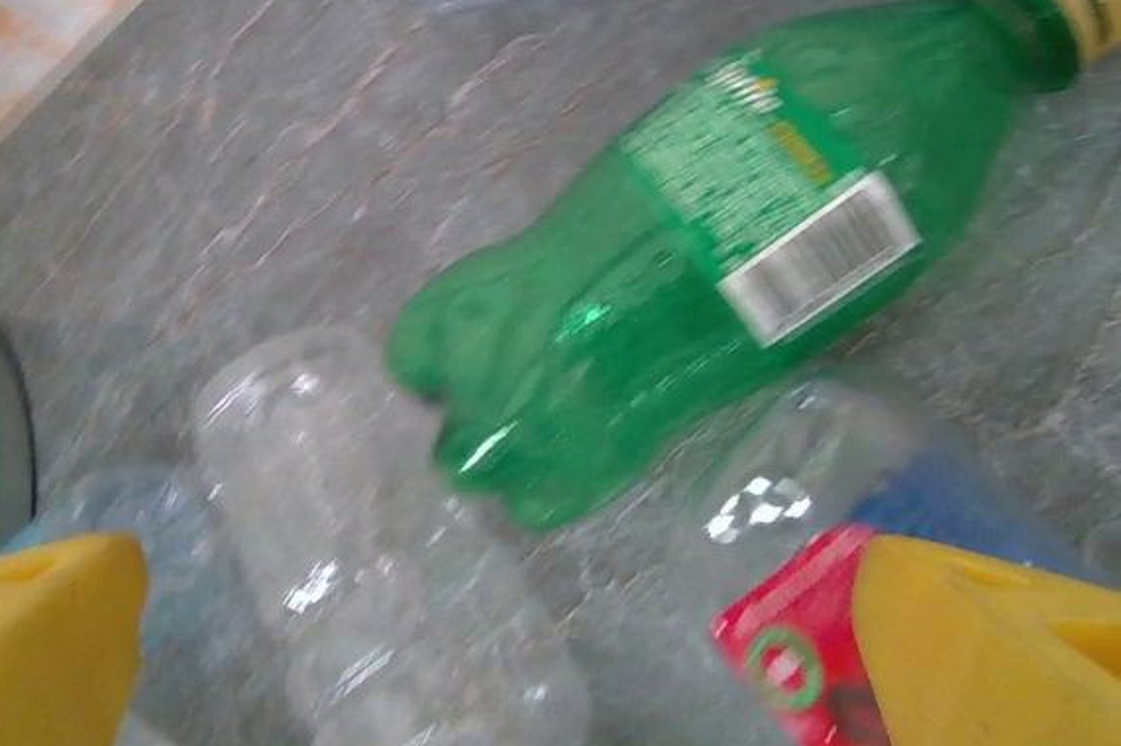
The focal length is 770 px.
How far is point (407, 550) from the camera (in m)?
0.180
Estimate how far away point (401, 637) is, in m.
0.172
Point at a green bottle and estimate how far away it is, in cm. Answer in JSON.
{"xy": [709, 271], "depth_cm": 13.4}
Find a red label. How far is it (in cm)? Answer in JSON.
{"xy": [807, 652], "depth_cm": 12.2}
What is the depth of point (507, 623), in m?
0.182
